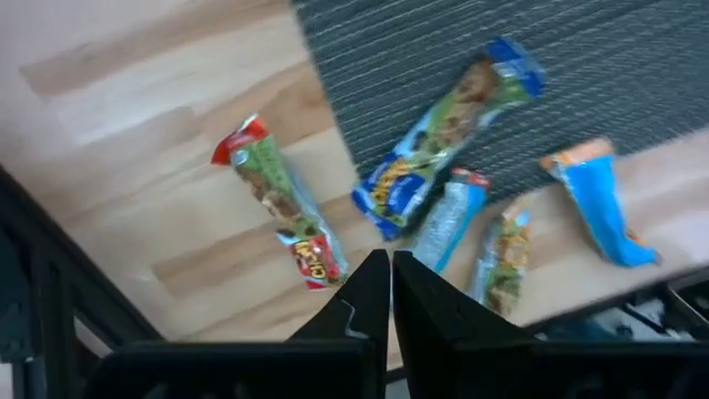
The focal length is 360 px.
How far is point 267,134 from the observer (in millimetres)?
185

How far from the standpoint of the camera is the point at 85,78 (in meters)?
0.182

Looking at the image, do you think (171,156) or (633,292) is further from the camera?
(633,292)

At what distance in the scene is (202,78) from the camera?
0.613 ft

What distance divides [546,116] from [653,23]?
2.89 inches

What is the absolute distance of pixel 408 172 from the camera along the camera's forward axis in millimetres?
207

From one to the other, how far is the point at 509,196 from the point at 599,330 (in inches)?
6.85

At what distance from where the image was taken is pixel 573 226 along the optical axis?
27.3 centimetres

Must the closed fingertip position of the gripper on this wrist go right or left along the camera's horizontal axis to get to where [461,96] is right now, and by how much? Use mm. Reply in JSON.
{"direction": "right", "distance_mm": 47}

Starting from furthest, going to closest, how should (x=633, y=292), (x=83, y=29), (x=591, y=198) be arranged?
(x=633, y=292) → (x=591, y=198) → (x=83, y=29)

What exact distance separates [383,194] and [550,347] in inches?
7.13

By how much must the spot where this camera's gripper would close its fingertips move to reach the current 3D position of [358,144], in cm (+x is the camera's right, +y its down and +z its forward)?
(-1.0, -5.5, 11.1)

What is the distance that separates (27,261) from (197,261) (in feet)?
0.312

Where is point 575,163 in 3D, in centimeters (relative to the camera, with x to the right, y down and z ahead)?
(13.8, -2.5, 22.6)

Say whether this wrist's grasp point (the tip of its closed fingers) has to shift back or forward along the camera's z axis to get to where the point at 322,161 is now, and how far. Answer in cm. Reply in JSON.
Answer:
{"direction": "forward", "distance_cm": 11.1}

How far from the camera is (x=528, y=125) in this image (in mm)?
229

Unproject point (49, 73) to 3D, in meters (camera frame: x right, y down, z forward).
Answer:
(-0.156, -0.065, 0.180)

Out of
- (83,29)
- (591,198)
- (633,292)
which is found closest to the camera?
(83,29)

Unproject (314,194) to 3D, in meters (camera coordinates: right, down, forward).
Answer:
(-0.028, -0.005, 0.228)

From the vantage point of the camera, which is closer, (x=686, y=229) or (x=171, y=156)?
(x=171, y=156)

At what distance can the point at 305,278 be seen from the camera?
0.768ft

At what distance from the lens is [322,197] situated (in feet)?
0.756

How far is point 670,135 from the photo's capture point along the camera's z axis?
240 mm

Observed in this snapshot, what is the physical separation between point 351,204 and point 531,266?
0.162 metres

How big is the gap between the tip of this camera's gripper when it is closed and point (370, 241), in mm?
140

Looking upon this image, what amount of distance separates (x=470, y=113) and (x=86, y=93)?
0.202 meters
